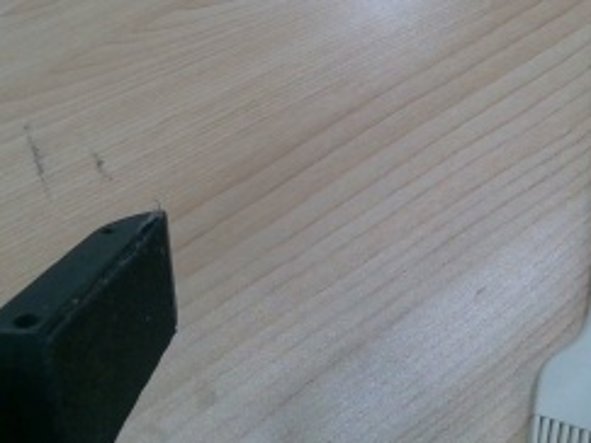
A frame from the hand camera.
point (502, 283) z-depth: 156 mm
point (142, 295) depth value: 85 mm
range delta point (152, 25) minus point (259, 286): 73 mm
point (59, 113) camera range: 223 mm
